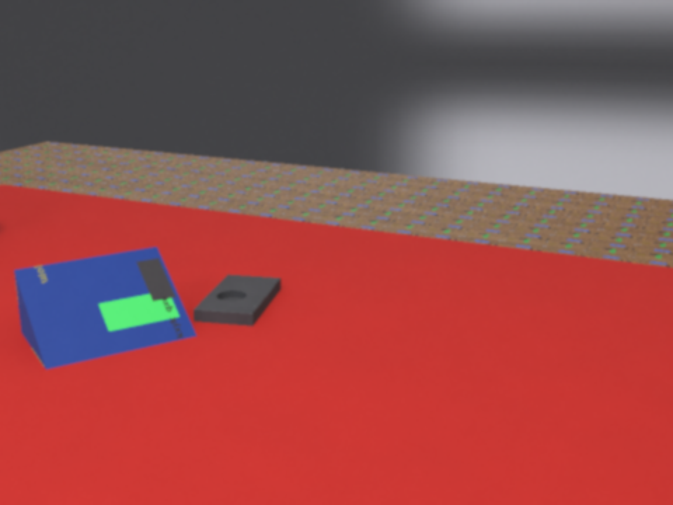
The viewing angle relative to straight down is 73°.
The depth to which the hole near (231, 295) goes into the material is 0.5 centimetres.
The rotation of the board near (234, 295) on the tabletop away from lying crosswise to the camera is 79°.
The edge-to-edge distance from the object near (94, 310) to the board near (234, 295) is 0.7 centimetres.
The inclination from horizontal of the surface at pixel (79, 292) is 34°.
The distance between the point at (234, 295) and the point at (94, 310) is 9.9 centimetres.
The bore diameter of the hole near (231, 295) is 2.0 centimetres.
